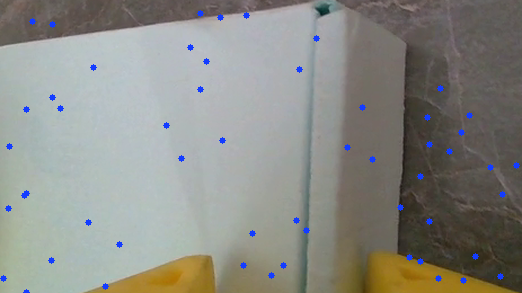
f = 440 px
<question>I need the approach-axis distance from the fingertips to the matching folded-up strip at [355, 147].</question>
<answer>1.4 cm</answer>
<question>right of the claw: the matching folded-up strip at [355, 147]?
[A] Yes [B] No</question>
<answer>A</answer>
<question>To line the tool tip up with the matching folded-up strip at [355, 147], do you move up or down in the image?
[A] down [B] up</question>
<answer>B</answer>
